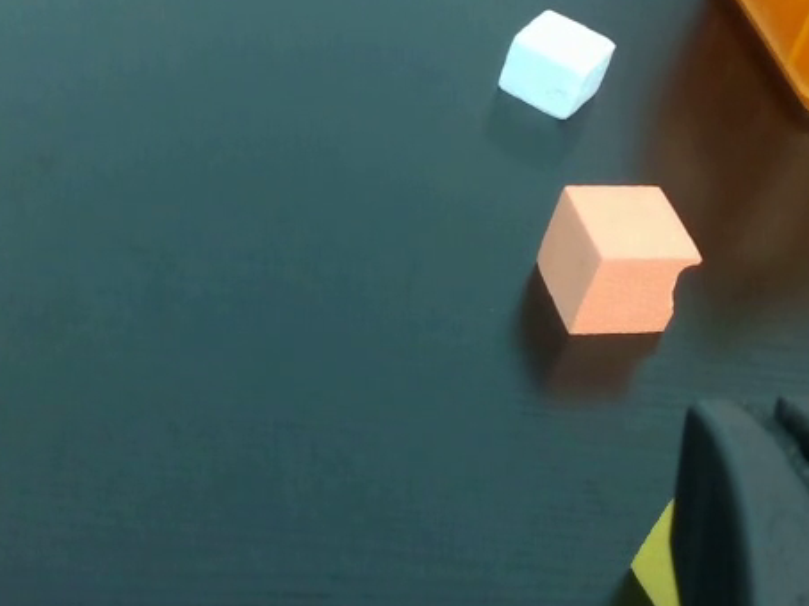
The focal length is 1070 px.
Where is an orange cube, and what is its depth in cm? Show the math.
Position in the image: (619, 248)
Edge pixels: (539, 260), (699, 260)
Apparent size = 699 - 539 = 160 px
Physical size: about 5.8 cm
Depth = focal length * physical size / apparent size = 1070 * 5.8 / 160 = 38.8 cm
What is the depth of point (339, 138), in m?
0.443
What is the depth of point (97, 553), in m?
0.284
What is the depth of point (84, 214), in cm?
38.2
